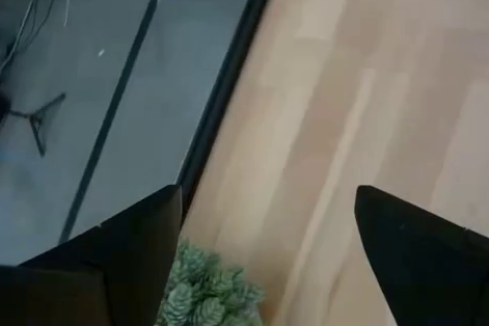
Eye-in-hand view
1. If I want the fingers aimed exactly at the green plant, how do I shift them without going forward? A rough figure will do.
left: 25 mm; down: 151 mm
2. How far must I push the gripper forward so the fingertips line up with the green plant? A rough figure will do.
109 mm
